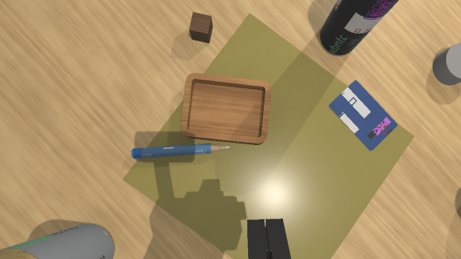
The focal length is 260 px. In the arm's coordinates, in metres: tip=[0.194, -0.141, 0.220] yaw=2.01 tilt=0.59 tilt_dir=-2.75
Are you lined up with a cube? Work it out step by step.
Cube: pixel (200, 27)
Where the gripper would land: (246, 196)
Error right in the picture: about -0.051 m
Error up in the picture: about 0.214 m
Picture right, in the arm's axes = (cos(yaw), sin(yaw)) = (cos(2.01), sin(2.01)) = (-0.425, 0.905)
Picture up, in the arm's axes = (-sin(yaw), cos(yaw)) = (-0.905, -0.425)
Move = error right * picture right + error up * picture up = -0.051 * (-0.425, 0.905) + 0.214 * (-0.905, -0.425) = (-0.172, -0.137) m
Goal = tip + move = (0.194, -0.141) + (-0.172, -0.137) = (0.022, -0.278) m
Distance to move = sqrt((-0.172)^2 + (-0.137)^2) = 0.220 m
Lined up (within 0.02 m)? 0.220 >= 0.02, so no
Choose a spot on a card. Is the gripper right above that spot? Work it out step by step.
Card: pixel (363, 115)
Where the gripper would land: (246, 196)
Error right in the picture: about 0.163 m
Error up in the picture: about 0.105 m
Picture right, in the arm's axes = (cos(yaw), sin(yaw)) = (cos(2.01), sin(2.01)) = (-0.425, 0.905)
Picture up, in the arm's axes = (-sin(yaw), cos(yaw)) = (-0.905, -0.425)
Move = error right * picture right + error up * picture up = 0.163 * (-0.425, 0.905) + 0.105 * (-0.905, -0.425) = (-0.164, 0.103) m
Goal = tip + move = (0.194, -0.141) + (-0.164, 0.103) = (0.030, -0.038) m
Distance to move = sqrt((-0.164)^2 + 0.103^2) = 0.194 m
Lined up (within 0.02 m)? 0.194 >= 0.02, so no
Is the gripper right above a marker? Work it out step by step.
Marker: pixel (176, 150)
Where the gripper would land: (246, 196)
Error right in the picture: about -0.086 m
Error up in the picture: about 0.061 m
Picture right, in the arm's axes = (cos(yaw), sin(yaw)) = (cos(2.01), sin(2.01)) = (-0.425, 0.905)
Picture up, in the arm's axes = (-sin(yaw), cos(yaw)) = (-0.905, -0.425)
Move = error right * picture right + error up * picture up = -0.086 * (-0.425, 0.905) + 0.061 * (-0.905, -0.425) = (-0.019, -0.104) m
Goal = tip + move = (0.194, -0.141) + (-0.019, -0.104) = (0.175, -0.245) m
Distance to move = sqrt((-0.019)^2 + (-0.104)^2) = 0.106 m
Lined up (within 0.02 m)? 0.106 >= 0.02, so no
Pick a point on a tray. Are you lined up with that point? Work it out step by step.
Tray: pixel (225, 108)
Where the gripper would land: (246, 196)
Error right in the picture: about -0.024 m
Error up in the picture: about 0.116 m
Picture right, in the arm's axes = (cos(yaw), sin(yaw)) = (cos(2.01), sin(2.01)) = (-0.425, 0.905)
Picture up, in the arm's axes = (-sin(yaw), cos(yaw)) = (-0.905, -0.425)
Move = error right * picture right + error up * picture up = -0.024 * (-0.425, 0.905) + 0.116 * (-0.905, -0.425) = (-0.095, -0.071) m
Goal = tip + move = (0.194, -0.141) + (-0.095, -0.071) = (0.099, -0.212) m
Distance to move = sqrt((-0.095)^2 + (-0.071)^2) = 0.119 m
Lined up (within 0.02 m)? 0.119 >= 0.02, so no
